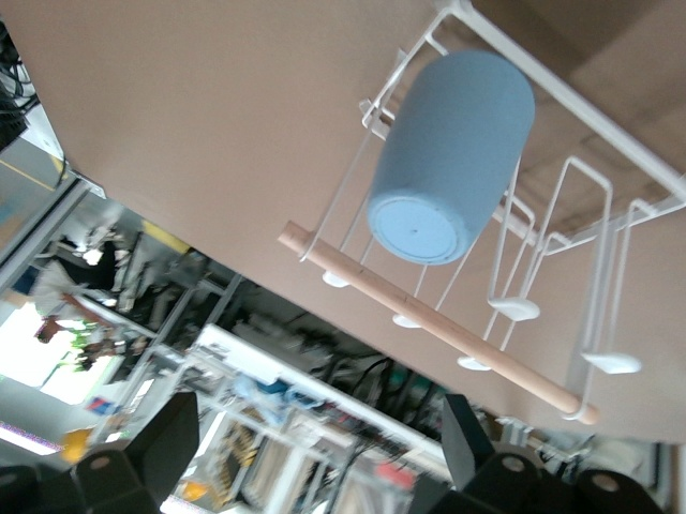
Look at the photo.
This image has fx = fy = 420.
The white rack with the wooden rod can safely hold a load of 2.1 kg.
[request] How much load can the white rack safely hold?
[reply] The white rack can safely hold 2.1 kg.
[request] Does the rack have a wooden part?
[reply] Yes, a wooden rod.
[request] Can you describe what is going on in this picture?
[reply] A tilted view shows a rack on a tan tabletop, made of white wire with a wooden rod, and a light-blue cup hanging upside down on it. Dark gripper fingers reach in from the bottom edge. Behind the table is a cluttered workspace with metal framing, cables and someone in the background.
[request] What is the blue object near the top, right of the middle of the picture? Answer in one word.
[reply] Cup
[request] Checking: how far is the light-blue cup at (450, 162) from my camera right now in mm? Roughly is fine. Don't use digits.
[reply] One hundred ninety millimetres.
